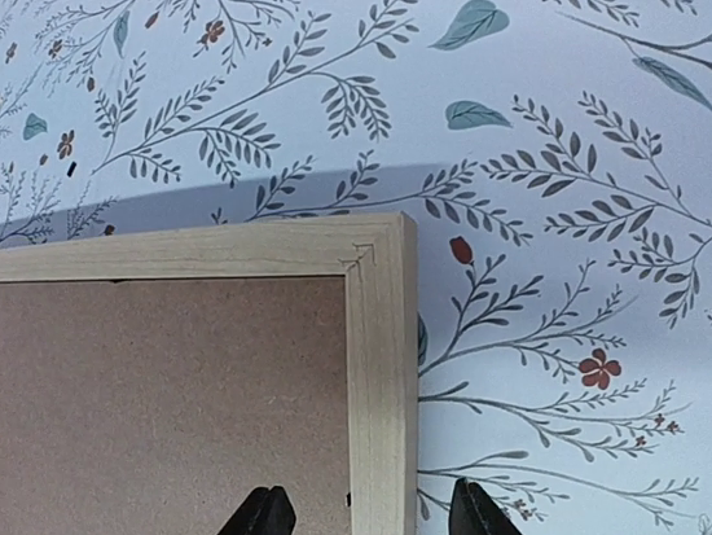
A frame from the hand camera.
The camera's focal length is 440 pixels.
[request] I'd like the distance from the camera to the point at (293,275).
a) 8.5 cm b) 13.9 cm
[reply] b) 13.9 cm
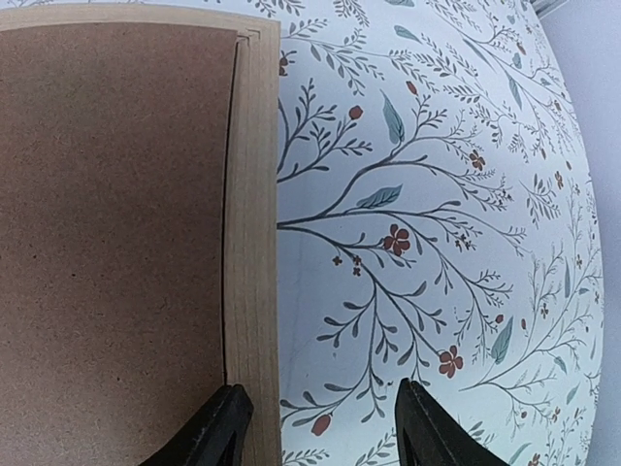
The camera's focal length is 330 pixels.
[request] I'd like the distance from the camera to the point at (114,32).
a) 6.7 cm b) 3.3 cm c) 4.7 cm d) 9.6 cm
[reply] d) 9.6 cm
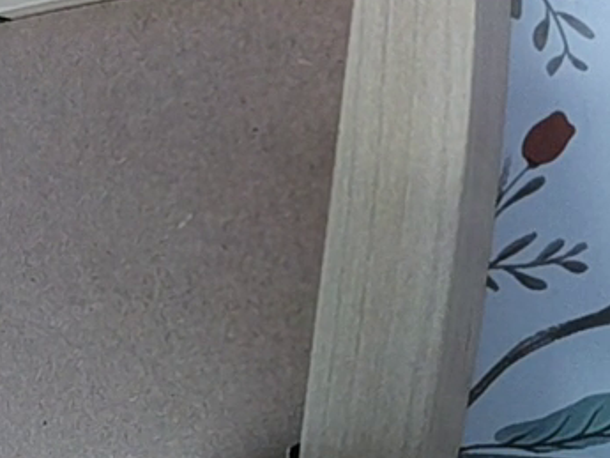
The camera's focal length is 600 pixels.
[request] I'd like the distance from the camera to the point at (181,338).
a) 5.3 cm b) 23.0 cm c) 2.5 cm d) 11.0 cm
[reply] d) 11.0 cm
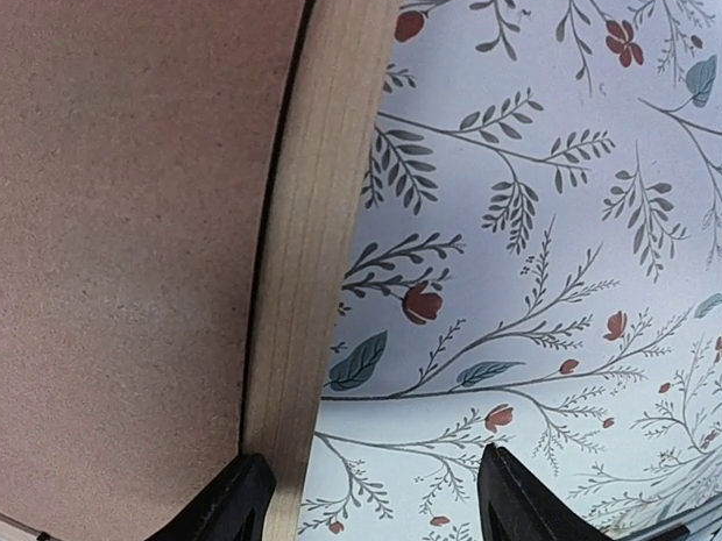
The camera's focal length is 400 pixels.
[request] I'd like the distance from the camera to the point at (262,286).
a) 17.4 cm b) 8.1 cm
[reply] b) 8.1 cm
